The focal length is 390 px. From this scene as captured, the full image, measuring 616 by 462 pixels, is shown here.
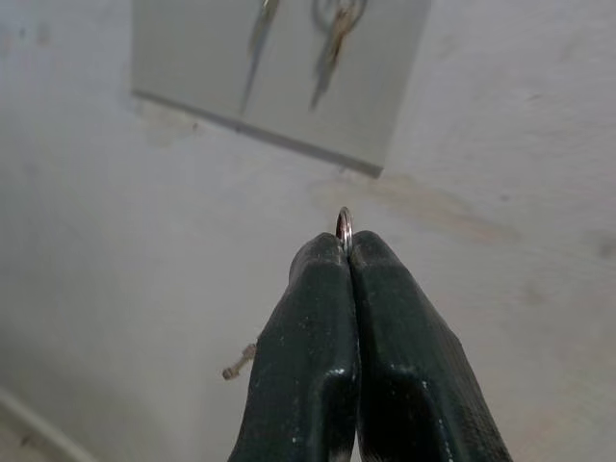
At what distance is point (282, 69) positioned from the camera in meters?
0.338

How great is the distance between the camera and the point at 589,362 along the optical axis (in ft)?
1.004

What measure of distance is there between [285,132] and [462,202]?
164 millimetres

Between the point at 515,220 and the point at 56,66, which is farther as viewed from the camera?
the point at 56,66

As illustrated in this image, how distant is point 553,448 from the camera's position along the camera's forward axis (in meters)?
0.340

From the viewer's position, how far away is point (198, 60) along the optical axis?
1.234 ft

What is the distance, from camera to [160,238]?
48.4 cm

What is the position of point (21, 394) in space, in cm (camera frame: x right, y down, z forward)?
(-61.4, 36.0, 85.4)

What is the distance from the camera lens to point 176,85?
39.8 cm

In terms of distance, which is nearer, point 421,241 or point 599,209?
point 599,209

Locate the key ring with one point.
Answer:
(344, 224)

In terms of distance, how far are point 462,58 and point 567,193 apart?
122 mm

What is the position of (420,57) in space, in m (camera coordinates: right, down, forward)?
(0.084, -0.126, 0.290)

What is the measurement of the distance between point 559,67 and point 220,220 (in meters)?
0.327

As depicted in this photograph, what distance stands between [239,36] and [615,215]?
1.069 ft

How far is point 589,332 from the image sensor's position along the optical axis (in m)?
0.299

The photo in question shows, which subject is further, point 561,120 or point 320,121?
point 320,121

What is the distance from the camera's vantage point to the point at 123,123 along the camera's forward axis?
1.484 ft
